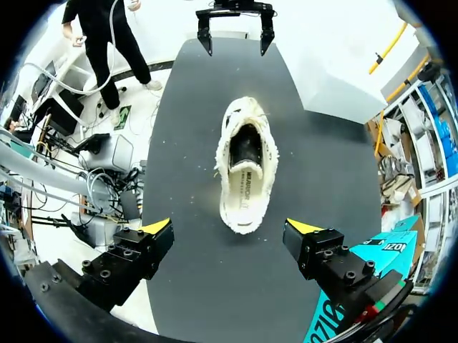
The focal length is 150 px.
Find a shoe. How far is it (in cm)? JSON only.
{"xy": [247, 151], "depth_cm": 23.2}
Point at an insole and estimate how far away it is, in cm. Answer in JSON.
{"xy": [244, 201], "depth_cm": 25.7}
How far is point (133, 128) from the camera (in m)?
1.122
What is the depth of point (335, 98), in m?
0.291
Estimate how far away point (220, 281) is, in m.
0.237
